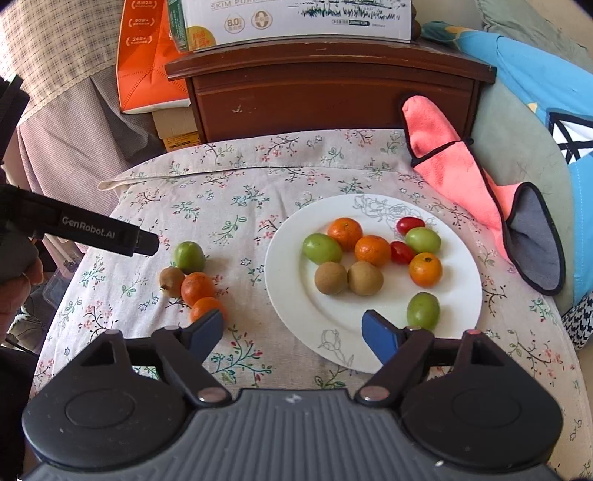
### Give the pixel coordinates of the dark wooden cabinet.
x=326, y=96

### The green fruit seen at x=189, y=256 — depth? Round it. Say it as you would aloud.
Twenty-five centimetres

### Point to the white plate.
x=292, y=296

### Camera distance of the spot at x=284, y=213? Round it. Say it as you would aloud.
Thirty-two centimetres

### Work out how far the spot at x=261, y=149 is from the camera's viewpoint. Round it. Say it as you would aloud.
Thirty-nine centimetres

